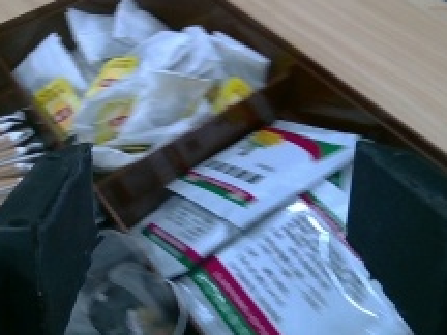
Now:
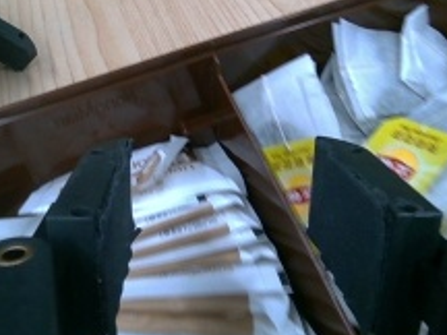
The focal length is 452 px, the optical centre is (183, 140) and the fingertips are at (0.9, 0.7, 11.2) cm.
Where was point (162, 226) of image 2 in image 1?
out of view
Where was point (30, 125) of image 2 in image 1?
out of view
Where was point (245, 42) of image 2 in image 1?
[9, 31]
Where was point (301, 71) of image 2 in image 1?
[50, 42]
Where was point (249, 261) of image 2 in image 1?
[23, 151]
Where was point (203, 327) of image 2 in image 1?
out of view
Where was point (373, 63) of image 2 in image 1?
[97, 31]
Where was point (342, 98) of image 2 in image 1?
[81, 55]
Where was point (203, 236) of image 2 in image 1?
out of view
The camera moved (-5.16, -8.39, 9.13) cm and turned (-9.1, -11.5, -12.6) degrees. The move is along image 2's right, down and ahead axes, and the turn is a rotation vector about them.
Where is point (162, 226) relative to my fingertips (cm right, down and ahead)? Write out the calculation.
Same point in image 1: out of view, so can't triangulate
Depth by eye: about 15.4 cm
Right of the camera = (x - centre x) * depth / focal length = (162 - 183) * 15.4 / 452 = -0.7 cm
Down from the camera = (y - centre y) * depth / focal length = (226 - 140) * 15.4 / 452 = 2.9 cm
Offset = (right, down, depth) - fingertips = (-0.7, 2.9, 15.4) - (0.9, 0.7, 11.2) = (-1.6, 2.2, 4.2) cm
If I closed now, would that point be between the fingertips? no
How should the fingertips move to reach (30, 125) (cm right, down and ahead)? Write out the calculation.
Same point in image 1: out of view, so can't triangulate
Depth by eye: about 16.2 cm
Right of the camera = (x - centre x) * depth / focal length = (30 - 183) * 16.2 / 452 = -5.5 cm
Down from the camera = (y - centre y) * depth / focal length = (125 - 140) * 16.2 / 452 = -0.5 cm
Offset = (right, down, depth) - fingertips = (-5.5, -0.5, 16.2) - (0.9, 0.7, 11.2) = (-6.4, -1.2, 5.0) cm
If I closed now, would that point be between the fingertips? no
